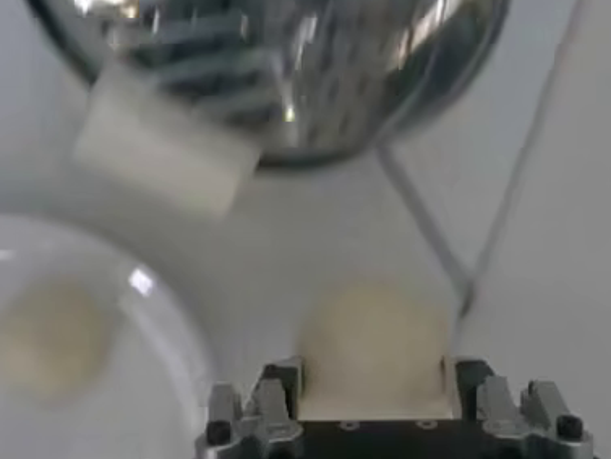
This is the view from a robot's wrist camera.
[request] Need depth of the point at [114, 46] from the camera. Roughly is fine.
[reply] 0.32 metres
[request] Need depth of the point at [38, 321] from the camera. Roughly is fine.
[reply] 0.42 metres
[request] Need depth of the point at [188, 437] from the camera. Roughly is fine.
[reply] 0.45 metres
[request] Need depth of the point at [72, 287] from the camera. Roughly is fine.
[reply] 0.43 metres
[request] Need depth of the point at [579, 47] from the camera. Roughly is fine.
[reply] 0.64 metres
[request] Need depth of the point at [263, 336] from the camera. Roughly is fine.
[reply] 0.49 metres
